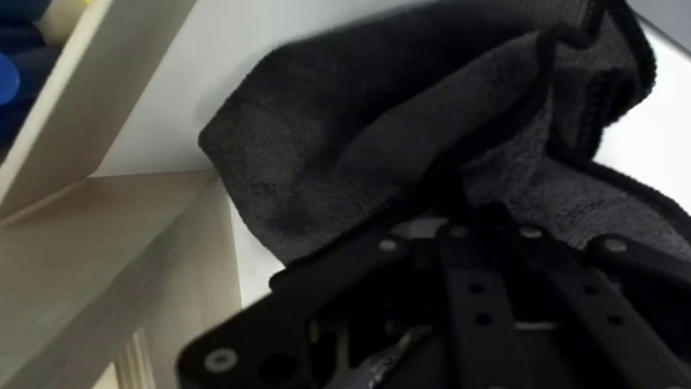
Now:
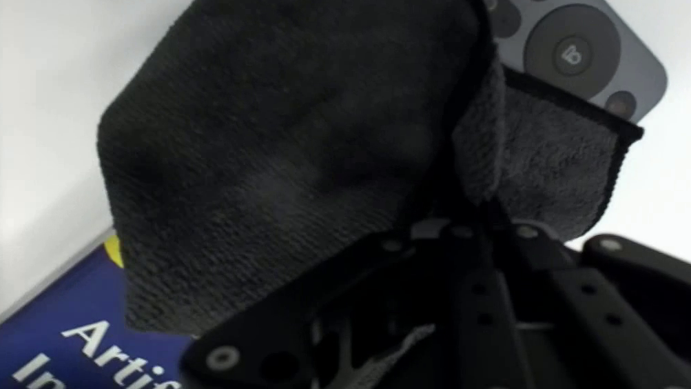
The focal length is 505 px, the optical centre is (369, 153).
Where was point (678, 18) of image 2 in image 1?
out of view
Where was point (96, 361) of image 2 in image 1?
out of view
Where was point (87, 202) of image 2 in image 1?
hidden
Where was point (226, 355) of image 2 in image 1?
on the gripper
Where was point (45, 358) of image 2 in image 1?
out of view
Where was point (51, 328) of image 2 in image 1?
out of view
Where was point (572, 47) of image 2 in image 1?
out of view
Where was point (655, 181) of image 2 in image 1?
out of view
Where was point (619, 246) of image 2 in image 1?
on the gripper
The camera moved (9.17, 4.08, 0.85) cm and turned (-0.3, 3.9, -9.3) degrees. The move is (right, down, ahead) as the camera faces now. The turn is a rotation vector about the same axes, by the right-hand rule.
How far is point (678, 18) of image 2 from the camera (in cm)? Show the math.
Match in image 1: out of view, so can't triangulate
Depth ≈ 20.6 cm
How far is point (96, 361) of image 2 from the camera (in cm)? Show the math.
Match in image 1: out of view, so can't triangulate
Depth ≈ 18.4 cm
